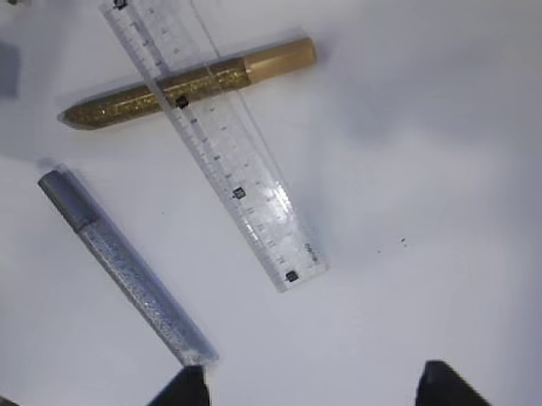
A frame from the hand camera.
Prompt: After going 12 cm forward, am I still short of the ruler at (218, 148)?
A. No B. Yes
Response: B.

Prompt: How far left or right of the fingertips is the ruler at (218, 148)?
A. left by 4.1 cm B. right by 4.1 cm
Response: A.

